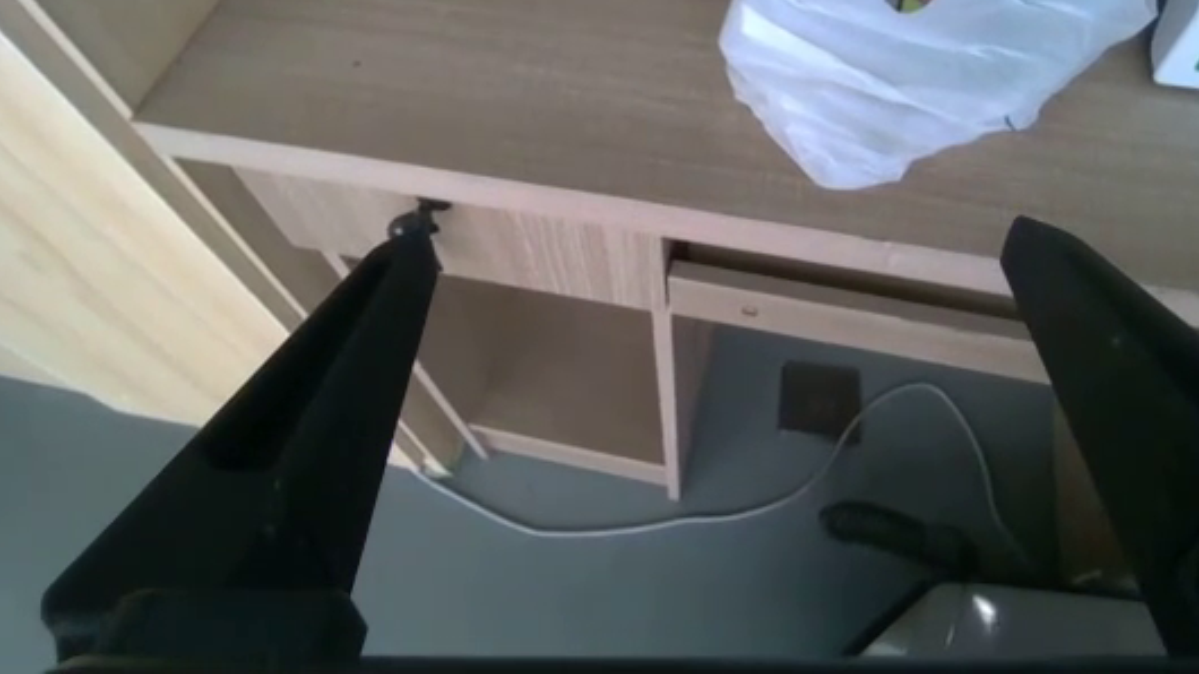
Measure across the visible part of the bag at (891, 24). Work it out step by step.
Physical size ≈ 19.3 cm
Edges: (725, 24), (1145, 24)
Size in pixels = 1145 - 725 = 420 px
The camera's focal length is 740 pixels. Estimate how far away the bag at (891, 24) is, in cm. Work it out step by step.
Depth = focal length · physical size / size in pixels = 740 · 19.3 / 420 = 34.0 cm
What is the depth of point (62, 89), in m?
0.406
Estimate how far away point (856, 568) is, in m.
0.943
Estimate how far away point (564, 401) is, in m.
0.964
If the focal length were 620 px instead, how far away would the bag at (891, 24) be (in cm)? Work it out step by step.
Depth = focal length · physical size / size in pixels = 620 · 19.3 / 420 = 28.5 cm
